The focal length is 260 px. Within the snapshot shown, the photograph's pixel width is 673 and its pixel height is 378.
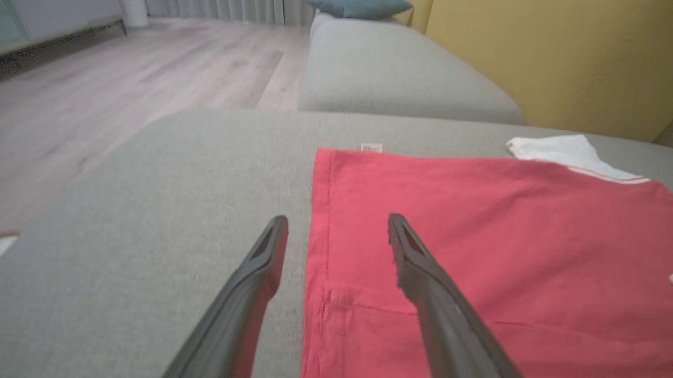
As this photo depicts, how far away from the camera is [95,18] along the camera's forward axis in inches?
74.15

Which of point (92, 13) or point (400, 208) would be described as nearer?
point (400, 208)

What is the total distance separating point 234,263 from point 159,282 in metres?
0.053

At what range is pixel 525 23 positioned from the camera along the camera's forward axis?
0.682 m

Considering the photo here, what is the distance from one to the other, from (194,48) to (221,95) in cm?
109.0

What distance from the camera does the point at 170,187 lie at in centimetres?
25.6

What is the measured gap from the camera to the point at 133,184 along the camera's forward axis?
10.31 inches

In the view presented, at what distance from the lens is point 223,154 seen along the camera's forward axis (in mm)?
304

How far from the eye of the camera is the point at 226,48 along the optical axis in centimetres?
207.0

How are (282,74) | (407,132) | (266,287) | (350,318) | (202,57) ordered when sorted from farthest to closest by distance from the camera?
(202,57), (282,74), (407,132), (350,318), (266,287)

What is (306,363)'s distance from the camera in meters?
0.150

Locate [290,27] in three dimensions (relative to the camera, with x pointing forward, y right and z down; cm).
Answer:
(300.6, -54.8, -206.7)

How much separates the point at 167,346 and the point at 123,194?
0.567 ft

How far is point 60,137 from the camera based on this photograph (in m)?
0.958

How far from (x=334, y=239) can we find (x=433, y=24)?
1.500 meters

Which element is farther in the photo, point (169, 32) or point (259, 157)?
point (169, 32)

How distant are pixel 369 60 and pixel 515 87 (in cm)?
41.9

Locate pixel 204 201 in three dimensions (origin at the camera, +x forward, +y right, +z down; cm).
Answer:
(24.3, -12.6, 0.1)

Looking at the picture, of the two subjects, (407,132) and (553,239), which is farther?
(407,132)

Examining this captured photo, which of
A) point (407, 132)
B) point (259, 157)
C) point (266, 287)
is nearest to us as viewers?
point (266, 287)

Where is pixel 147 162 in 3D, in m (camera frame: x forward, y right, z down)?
(0.291, -0.218, -0.044)

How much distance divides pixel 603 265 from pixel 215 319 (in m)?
0.289

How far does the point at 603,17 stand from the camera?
1.566 ft
